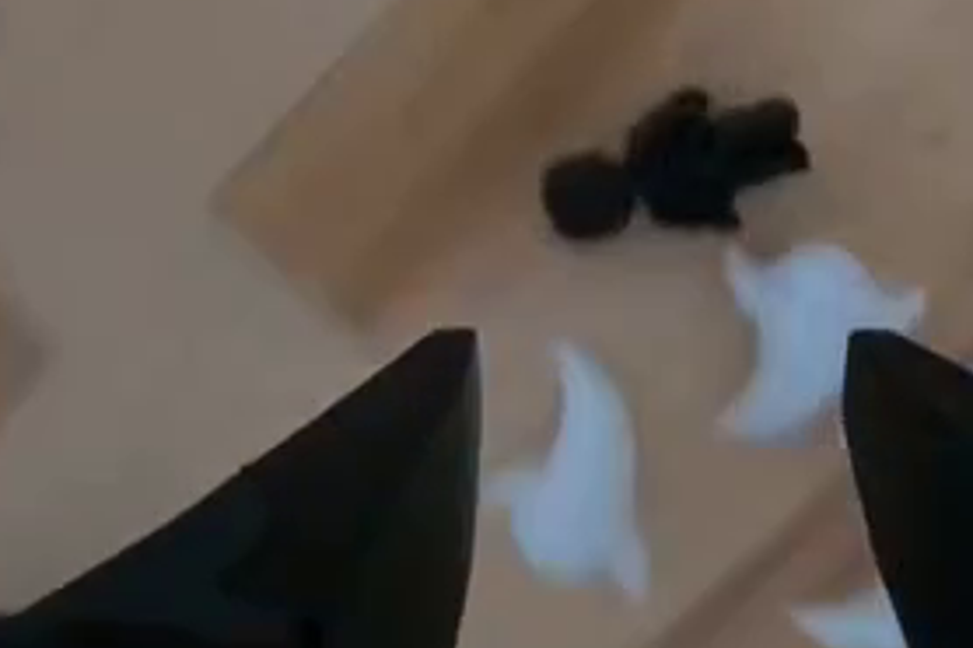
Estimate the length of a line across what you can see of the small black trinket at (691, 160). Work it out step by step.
Real size ≈ 3.5 cm
Endpoints: (545, 172), (807, 151)
Size in pixels = √((807 − 545)² + (172 − 151)²) = 263 px
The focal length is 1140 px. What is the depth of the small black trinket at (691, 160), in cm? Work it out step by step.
Distance = focal length × real size ÷ size in pixels = 1140 × 3.5 ÷ 263 = 15.2 cm
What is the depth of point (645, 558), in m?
0.167
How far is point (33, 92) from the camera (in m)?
0.151
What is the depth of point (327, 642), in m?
0.061
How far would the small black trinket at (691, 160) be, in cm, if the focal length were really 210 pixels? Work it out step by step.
Distance = focal length × real size ÷ size in pixels = 210 × 3.5 ÷ 263 = 2.8 cm
